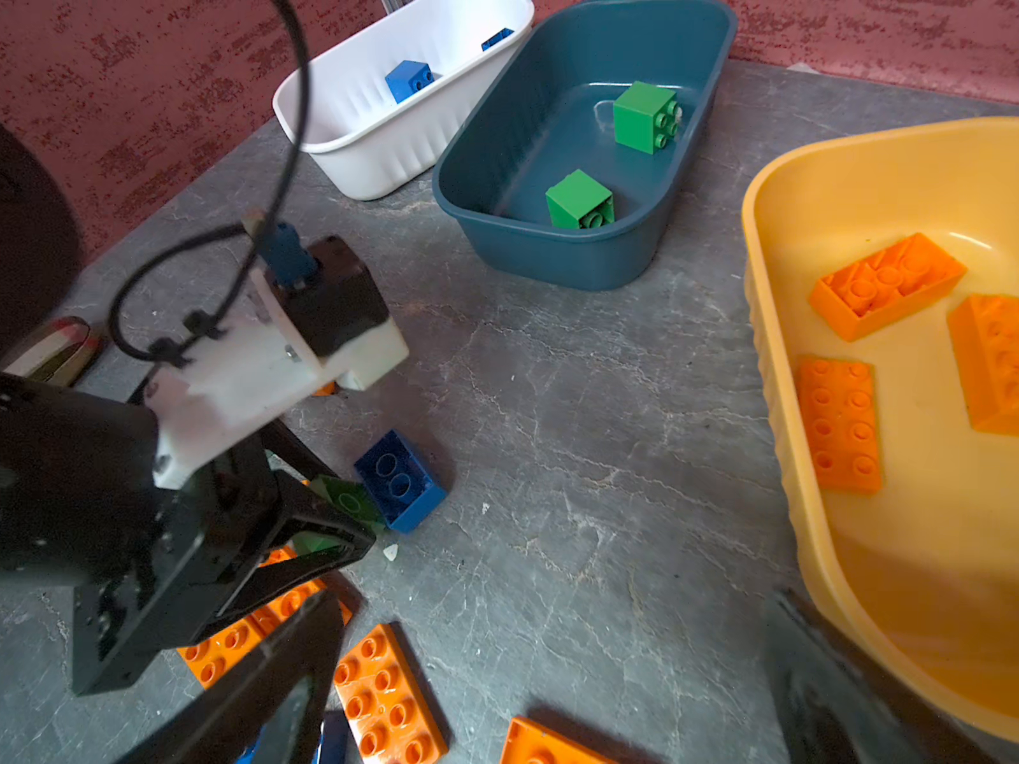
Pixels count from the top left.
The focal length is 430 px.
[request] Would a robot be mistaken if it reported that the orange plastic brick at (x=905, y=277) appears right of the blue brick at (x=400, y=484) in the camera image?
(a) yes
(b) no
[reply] (b) no
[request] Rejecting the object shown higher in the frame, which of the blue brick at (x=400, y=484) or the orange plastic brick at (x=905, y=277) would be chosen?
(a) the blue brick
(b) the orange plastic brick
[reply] (a) the blue brick
